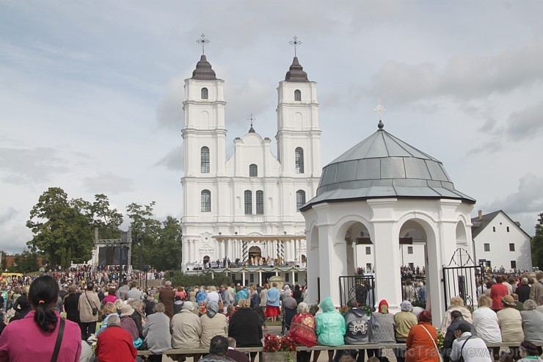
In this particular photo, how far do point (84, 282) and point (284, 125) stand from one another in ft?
112

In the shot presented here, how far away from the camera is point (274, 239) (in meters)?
64.4

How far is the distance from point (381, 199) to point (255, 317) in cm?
567

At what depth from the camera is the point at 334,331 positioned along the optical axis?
10.6 metres

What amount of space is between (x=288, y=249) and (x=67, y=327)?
2361 inches

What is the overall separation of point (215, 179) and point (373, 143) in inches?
1993

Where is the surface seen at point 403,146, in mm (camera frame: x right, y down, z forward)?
(3731, -971, 16859)

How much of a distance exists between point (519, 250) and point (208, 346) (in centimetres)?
5787

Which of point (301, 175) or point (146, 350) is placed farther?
point (301, 175)

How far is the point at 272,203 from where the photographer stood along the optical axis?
6719cm

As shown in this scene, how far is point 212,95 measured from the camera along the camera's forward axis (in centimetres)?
6800

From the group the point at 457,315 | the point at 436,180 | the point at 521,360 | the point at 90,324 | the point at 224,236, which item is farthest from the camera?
the point at 224,236

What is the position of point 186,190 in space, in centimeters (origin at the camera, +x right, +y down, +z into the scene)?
(-928, 104, 6556)

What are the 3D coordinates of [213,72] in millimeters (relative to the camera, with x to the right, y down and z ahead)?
(-6731, -12532, 69062)

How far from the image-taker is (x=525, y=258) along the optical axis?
61.3 metres

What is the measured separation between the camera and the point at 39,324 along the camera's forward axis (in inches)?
173

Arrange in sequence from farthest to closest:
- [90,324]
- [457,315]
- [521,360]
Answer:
[90,324]
[457,315]
[521,360]

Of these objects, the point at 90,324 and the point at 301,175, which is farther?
the point at 301,175

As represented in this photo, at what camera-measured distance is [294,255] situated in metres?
64.1

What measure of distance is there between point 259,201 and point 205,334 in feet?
188

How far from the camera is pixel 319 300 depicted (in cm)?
1658

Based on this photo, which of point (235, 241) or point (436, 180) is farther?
point (235, 241)

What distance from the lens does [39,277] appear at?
461 cm
